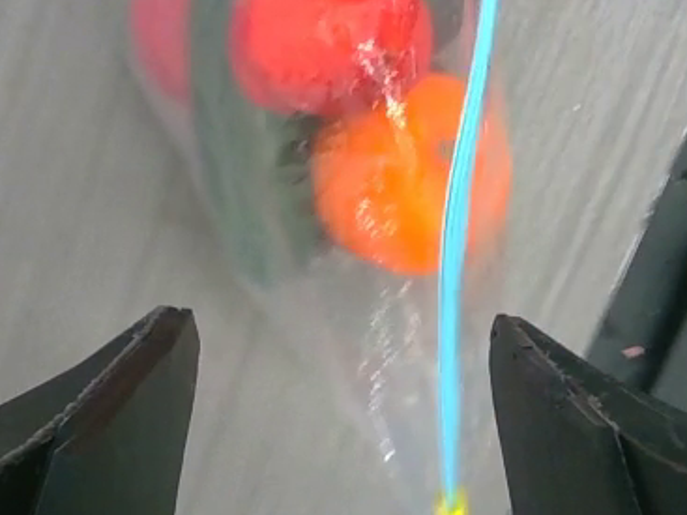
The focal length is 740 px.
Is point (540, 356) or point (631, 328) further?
point (631, 328)

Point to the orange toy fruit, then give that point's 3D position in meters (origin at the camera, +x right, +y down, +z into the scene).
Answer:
(403, 178), at (0.021, -0.027, 0.251)

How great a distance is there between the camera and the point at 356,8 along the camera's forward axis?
223 mm

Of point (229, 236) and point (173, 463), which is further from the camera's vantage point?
point (229, 236)

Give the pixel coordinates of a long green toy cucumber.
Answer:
(229,156)

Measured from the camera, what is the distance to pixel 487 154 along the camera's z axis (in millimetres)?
366

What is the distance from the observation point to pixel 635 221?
1.226 feet

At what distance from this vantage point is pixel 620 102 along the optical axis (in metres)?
0.36

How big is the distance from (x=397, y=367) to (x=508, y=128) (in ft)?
0.44

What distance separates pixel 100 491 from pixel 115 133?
29.5cm

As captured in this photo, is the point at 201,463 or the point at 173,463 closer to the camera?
the point at 173,463

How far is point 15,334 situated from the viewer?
0.38m

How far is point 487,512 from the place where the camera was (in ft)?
1.31

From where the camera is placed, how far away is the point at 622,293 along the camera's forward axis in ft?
1.29

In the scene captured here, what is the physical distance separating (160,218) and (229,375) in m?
0.09

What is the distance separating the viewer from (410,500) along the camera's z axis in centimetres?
39.7

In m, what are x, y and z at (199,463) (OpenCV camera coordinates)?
(-0.076, 0.108, 0.392)

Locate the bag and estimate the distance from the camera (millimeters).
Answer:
[375, 343], 382 millimeters

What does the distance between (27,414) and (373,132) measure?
0.17 m

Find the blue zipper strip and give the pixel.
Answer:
(461, 171)

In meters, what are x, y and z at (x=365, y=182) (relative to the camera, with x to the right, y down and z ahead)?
(0.008, -0.026, 0.253)
